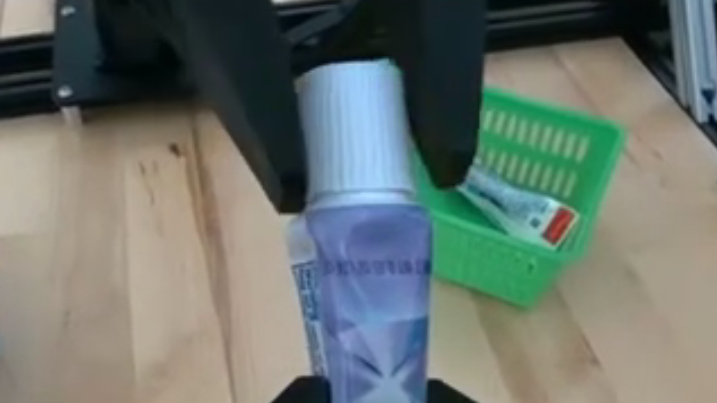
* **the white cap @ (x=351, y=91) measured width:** 1.4 cm
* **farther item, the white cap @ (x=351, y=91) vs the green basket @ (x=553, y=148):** The green basket
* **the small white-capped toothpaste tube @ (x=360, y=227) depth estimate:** 9.0 cm
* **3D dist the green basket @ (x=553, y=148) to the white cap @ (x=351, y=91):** 35.9 cm
